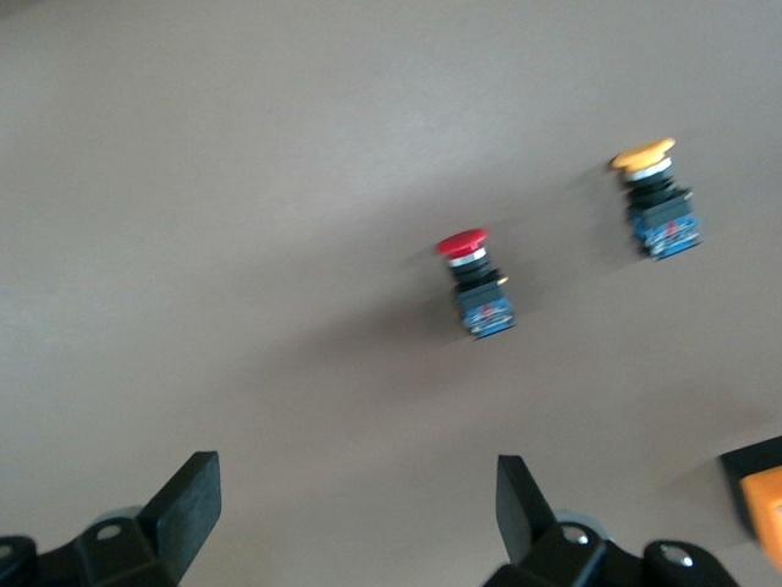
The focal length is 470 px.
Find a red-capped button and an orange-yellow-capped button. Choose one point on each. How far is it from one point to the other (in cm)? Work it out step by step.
Red-capped button: pixel (468, 241), depth ≈ 34.3 cm
Orange-yellow-capped button: pixel (650, 153), depth ≈ 32.6 cm
Difference in the image plane ≈ 13.8 cm
Depth difference = 34.3 - 32.6 = 1.7 cm
Distance = √(difference in the image plane² + depth difference²) = √(13.8² + 1.7²) = 13.9 cm
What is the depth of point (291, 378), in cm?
40.5
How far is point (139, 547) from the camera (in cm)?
10.3
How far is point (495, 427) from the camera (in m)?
0.41
